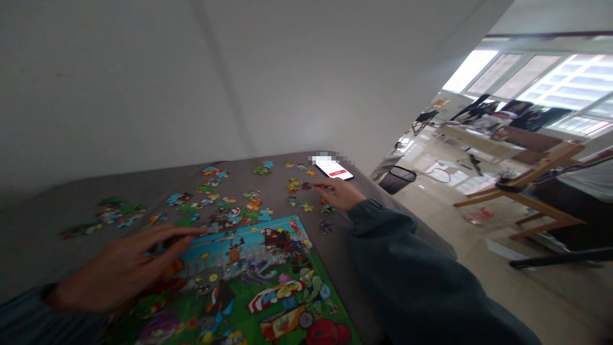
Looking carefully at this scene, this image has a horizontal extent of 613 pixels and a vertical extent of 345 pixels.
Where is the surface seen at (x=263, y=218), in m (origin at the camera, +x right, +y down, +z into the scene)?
(-0.098, 0.123, 0.316)

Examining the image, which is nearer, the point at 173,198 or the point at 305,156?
the point at 173,198

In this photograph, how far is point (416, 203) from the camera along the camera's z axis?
1665 mm

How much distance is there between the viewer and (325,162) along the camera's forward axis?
510mm

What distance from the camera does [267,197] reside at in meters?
0.360

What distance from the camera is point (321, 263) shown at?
0.261 meters

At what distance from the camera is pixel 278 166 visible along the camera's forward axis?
464 mm

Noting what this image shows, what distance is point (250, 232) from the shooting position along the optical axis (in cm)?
28.6

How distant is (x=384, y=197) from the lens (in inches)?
17.18

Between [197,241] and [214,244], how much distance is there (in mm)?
28

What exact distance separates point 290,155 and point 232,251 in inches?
15.22

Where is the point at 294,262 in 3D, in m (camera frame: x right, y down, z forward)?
(-0.027, 0.198, 0.256)

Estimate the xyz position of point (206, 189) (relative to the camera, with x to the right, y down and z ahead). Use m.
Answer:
(-0.237, 0.048, 0.349)

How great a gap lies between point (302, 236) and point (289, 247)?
3.4cm

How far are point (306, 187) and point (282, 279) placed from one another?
24.1 centimetres

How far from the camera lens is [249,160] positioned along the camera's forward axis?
461mm

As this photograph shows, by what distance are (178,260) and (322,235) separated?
0.236 metres

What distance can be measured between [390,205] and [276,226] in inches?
11.53

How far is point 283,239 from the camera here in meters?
0.285
